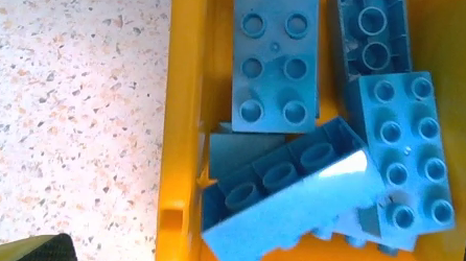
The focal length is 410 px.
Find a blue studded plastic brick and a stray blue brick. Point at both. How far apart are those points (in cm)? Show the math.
Blue studded plastic brick: at (275, 68), depth ≈ 15.1 cm
Stray blue brick: at (391, 107), depth ≈ 15.9 cm
Difference across the image ≈ 4.8 cm
Depth difference = 15.9 - 15.1 = 0.8 cm
Straight-line distance = sqrt(difference across the image^2 + depth difference^2) = sqrt(4.8^2 + 0.8^2) = 4.9 cm
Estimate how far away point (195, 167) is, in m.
0.132
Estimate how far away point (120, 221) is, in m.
0.197
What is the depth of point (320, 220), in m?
0.140
